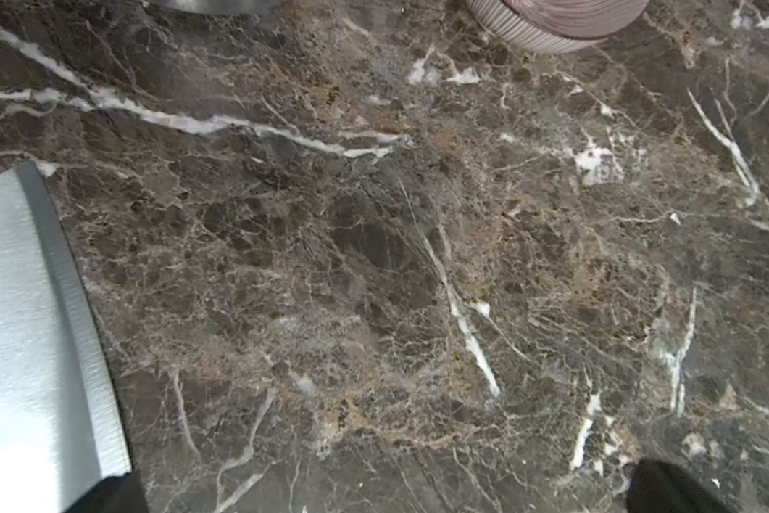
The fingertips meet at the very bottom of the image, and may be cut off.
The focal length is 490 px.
Question: Give me the fingertip distance to the knife at (10, 374).
Answer: around 18.7 centimetres

